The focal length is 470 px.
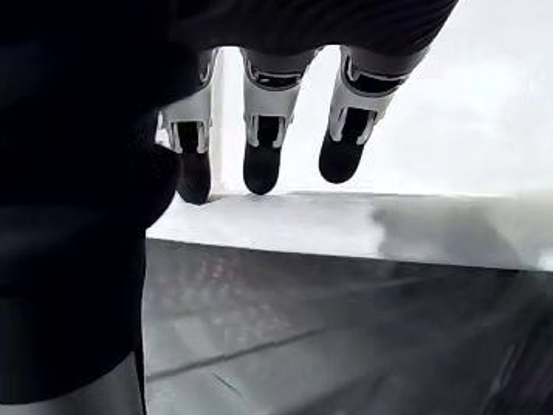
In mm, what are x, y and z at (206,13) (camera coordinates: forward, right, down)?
(64, -9, -25)

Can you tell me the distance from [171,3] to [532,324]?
640mm

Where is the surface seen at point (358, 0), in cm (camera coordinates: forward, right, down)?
(8.1, 1.3, -3.3)

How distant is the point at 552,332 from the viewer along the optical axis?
564 mm

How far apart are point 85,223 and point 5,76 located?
0.016 meters

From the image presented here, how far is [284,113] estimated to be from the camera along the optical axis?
0.169 meters

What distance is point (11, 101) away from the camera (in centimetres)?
4.5

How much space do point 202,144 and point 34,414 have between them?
0.400 ft

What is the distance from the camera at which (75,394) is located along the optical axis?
5.8 cm

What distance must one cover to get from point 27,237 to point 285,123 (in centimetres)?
13.3

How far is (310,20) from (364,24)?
0.012 meters

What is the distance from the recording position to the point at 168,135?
0.161 metres

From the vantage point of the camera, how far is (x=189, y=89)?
63 mm

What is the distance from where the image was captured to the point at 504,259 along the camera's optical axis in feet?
0.483

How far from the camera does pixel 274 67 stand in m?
0.140

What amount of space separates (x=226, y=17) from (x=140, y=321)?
0.045 metres

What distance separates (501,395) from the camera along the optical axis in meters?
0.594

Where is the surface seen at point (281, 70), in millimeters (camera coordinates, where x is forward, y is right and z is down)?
(142, 1, -39)
